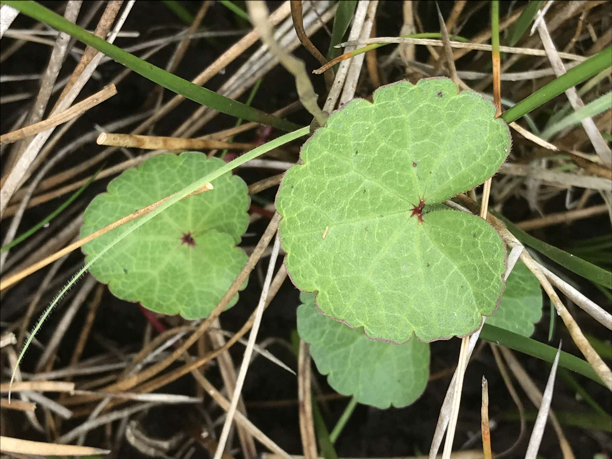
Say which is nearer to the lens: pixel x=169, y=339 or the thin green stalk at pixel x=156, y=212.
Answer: the thin green stalk at pixel x=156, y=212
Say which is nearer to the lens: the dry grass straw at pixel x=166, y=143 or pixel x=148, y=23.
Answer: the dry grass straw at pixel x=166, y=143
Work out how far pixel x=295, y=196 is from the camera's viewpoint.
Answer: 10.5 centimeters
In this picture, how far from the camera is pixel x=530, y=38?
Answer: 12.7 centimeters
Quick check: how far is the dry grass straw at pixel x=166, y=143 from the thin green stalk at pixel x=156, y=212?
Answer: 2.3 centimeters
